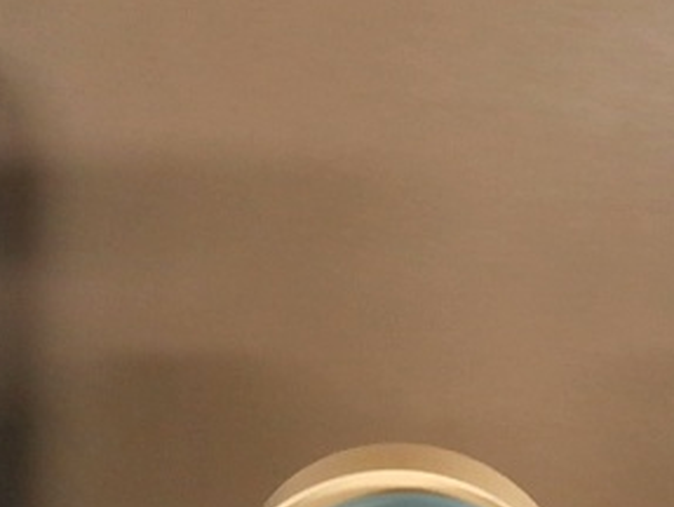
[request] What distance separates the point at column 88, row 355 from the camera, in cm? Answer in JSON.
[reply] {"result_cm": 29.1}
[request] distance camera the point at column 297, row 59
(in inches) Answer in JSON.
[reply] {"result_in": 10.8}
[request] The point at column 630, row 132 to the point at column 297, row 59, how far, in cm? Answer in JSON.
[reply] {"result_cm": 10.3}
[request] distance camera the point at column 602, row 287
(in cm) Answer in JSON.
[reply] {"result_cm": 27.9}
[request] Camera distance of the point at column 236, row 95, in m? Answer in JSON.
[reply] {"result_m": 0.277}
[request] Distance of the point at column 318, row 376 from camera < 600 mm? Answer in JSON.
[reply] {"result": true}
